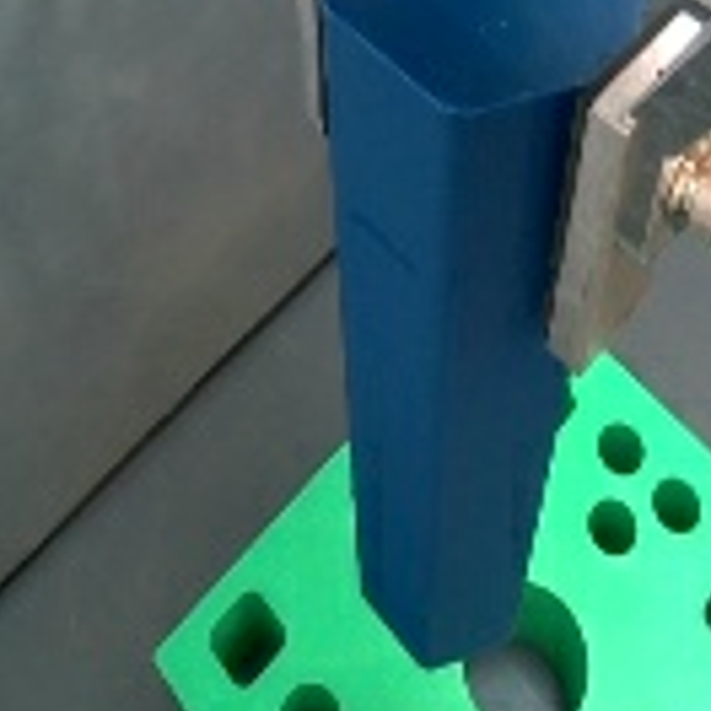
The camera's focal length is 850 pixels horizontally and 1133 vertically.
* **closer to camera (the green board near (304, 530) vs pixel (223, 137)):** the green board near (304, 530)
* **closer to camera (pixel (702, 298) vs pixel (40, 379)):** pixel (40, 379)
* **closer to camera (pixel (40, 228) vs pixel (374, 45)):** pixel (374, 45)
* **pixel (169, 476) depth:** 46 centimeters
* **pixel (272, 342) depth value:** 49 centimeters
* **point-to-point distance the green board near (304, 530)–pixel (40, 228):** 16 centimeters
